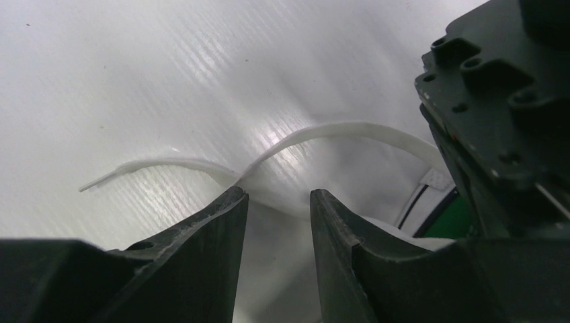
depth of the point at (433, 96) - 0.077 metres
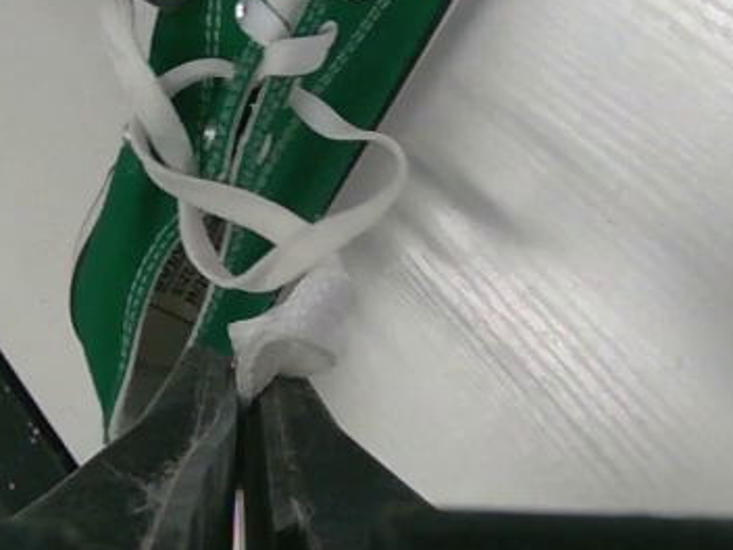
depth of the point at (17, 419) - 0.386 metres
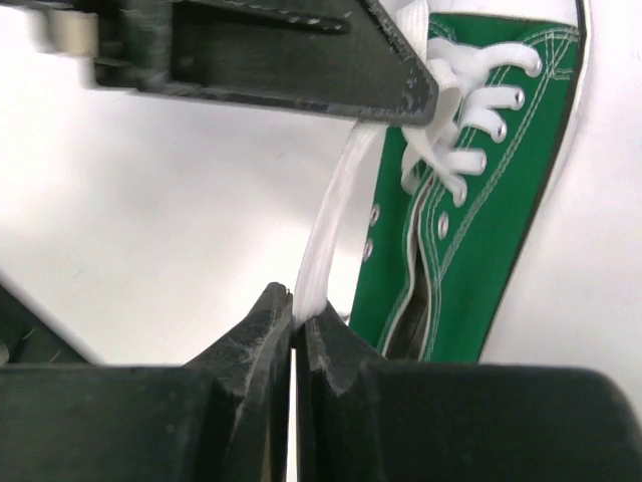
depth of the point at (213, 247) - 0.288 metres
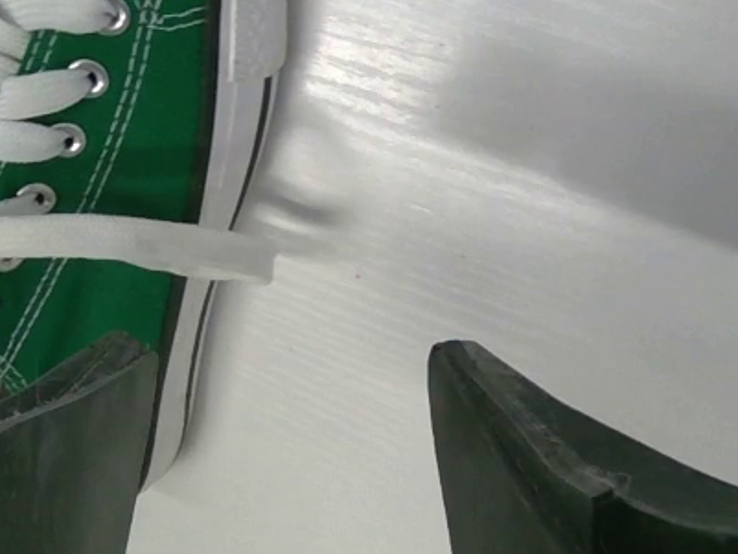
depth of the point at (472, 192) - 0.204 metres
